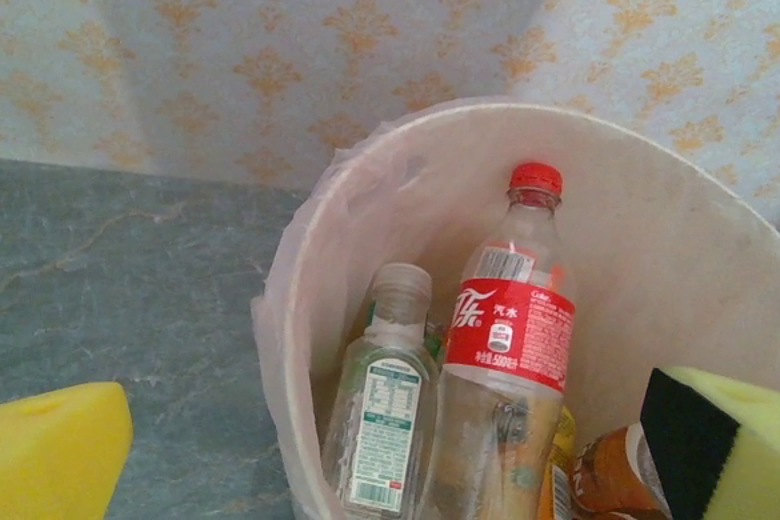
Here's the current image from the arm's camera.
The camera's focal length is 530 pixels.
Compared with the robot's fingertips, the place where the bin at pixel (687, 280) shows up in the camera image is higher.
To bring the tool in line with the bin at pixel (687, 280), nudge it right.
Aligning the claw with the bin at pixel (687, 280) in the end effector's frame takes 0.179 metres right and 0.104 metres down.
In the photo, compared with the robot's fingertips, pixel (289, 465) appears lower.
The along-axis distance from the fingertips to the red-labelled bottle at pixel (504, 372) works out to 0.118 metres.
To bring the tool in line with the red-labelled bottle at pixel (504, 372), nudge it right.
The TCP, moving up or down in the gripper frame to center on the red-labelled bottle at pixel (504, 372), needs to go 0.107 metres down.
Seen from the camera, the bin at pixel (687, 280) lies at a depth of 0.308 metres.
